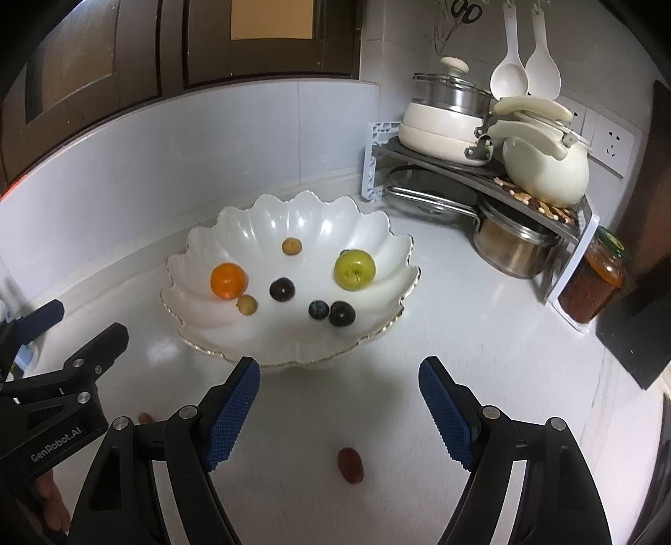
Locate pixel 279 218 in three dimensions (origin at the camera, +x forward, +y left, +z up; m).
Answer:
(0.362, 0.088, 0.102)

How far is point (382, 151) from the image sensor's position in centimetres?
40.1

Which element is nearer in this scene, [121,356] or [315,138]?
[121,356]

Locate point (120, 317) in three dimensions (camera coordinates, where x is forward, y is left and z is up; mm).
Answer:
(268, 310, -42)

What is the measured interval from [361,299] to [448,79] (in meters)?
0.36

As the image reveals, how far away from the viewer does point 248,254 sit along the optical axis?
34.4 cm

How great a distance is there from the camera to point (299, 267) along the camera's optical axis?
0.34 meters

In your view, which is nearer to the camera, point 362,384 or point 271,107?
point 362,384

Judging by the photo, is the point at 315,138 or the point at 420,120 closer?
the point at 420,120

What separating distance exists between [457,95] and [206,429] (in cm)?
46.0

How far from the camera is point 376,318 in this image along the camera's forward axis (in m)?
0.25

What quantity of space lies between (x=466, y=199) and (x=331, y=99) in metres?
0.33

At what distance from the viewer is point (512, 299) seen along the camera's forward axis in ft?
1.06

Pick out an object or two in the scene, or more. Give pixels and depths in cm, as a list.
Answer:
- corner rack [540, 218]: 26.0 cm
- green fruit [355, 269]: 28.6 cm
- cream kettle [544, 172]: 24.4 cm
- white scalloped bowl [184, 268]: 26.5 cm

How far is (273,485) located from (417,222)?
0.46m

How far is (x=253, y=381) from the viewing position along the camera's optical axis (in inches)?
4.00

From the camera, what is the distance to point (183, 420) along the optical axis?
64mm

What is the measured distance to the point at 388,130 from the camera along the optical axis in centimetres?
41.1
